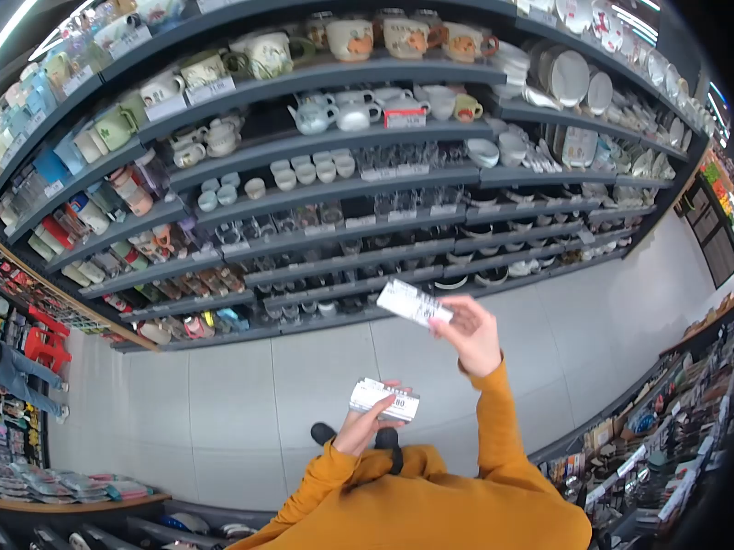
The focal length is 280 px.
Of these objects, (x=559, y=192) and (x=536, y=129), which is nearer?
(x=536, y=129)

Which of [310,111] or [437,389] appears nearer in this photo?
[310,111]

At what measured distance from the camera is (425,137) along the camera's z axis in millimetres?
814

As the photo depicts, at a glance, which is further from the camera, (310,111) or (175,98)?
(310,111)

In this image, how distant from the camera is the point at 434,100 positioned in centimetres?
60.8

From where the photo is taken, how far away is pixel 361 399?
0.400 metres

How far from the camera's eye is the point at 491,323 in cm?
33.7

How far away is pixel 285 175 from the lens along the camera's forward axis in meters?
0.746

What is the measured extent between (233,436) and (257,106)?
5.413 ft

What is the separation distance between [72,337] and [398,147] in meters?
3.096

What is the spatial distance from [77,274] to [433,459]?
152.4 cm

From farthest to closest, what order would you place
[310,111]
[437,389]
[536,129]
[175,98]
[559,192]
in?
[437,389], [559,192], [536,129], [310,111], [175,98]

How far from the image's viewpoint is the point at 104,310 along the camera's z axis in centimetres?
101.0

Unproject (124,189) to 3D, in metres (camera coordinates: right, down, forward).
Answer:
(-0.683, -0.257, 0.552)

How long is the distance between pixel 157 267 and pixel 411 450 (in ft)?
3.619

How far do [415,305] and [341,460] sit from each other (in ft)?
0.845

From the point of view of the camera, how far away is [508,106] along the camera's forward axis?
596mm

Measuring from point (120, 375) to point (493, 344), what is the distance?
2.384m

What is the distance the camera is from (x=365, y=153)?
2.563 ft

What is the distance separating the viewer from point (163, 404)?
1360 mm

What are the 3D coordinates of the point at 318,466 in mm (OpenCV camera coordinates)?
(-65, 294, 355)

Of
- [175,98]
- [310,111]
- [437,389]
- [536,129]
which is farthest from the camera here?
[437,389]

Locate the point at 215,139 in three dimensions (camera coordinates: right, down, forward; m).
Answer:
(-0.357, -0.336, 0.555)
